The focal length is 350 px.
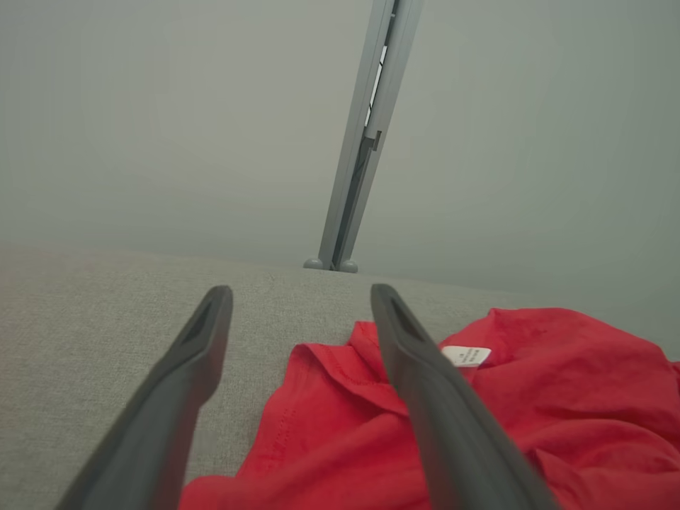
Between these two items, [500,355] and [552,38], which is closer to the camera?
[500,355]

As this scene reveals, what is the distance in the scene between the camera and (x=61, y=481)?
0.476ft

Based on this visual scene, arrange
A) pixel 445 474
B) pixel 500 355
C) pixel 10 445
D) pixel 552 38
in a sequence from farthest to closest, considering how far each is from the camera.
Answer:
1. pixel 552 38
2. pixel 500 355
3. pixel 10 445
4. pixel 445 474

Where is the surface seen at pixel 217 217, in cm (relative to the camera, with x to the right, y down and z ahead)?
(-22.6, -7.1, 63.0)

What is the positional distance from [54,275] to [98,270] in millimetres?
36

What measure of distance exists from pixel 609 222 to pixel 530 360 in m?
0.685

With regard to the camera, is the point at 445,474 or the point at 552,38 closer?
the point at 445,474

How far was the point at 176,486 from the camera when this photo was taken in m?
0.061

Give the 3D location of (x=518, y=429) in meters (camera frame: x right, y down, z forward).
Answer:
(0.117, 0.115, 0.230)

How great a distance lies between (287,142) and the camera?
1.944 ft

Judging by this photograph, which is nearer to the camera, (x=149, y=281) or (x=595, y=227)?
(x=149, y=281)

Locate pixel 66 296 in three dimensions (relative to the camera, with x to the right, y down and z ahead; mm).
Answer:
(-226, 34, 264)

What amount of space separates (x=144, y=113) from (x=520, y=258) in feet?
2.555

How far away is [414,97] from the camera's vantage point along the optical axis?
1.978 ft

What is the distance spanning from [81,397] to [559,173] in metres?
0.806

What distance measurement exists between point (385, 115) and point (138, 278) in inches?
18.79

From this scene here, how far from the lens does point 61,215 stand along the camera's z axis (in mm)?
582

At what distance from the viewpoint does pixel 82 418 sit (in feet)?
0.571

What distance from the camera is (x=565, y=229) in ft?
2.498

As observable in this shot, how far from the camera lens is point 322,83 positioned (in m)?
0.561

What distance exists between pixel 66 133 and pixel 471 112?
26.74 inches

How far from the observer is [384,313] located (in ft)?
0.310

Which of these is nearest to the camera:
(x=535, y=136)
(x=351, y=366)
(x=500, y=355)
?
(x=351, y=366)
